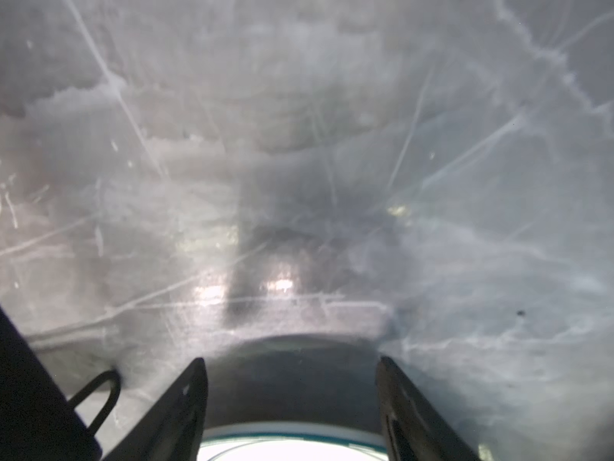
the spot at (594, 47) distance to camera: 6.8 cm
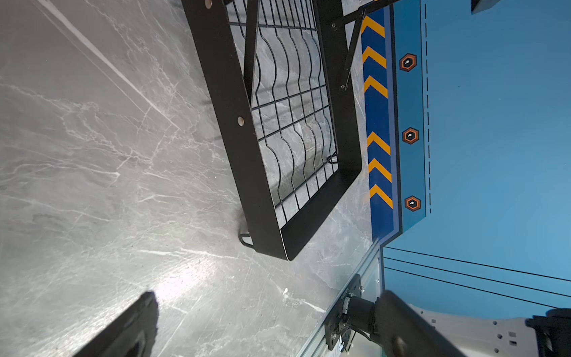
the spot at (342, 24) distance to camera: 38.4 cm
